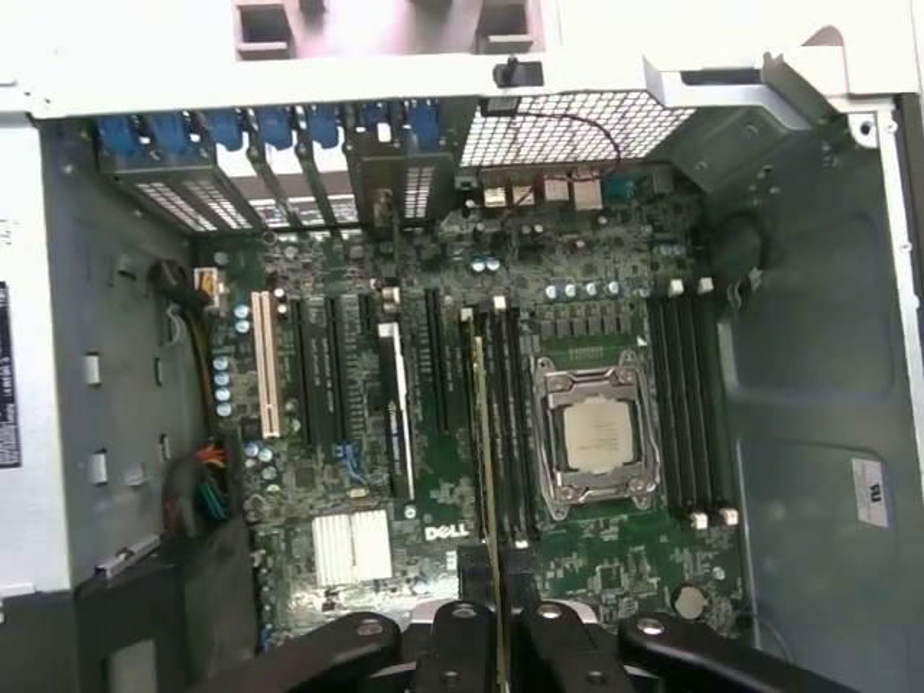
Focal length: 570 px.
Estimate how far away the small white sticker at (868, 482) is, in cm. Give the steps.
Real size: about 3.1 cm
Edges: (865, 459), (874, 525)
Size in pixels = sqrt((874 - 865)^2 + (525 - 459)^2) = 67 px
Distance = focal length * real size / size in pixels = 570 * 3.1 / 67 = 26.4 cm
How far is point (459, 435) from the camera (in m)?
0.356
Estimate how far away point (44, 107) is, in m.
0.194
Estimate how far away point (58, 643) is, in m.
0.190
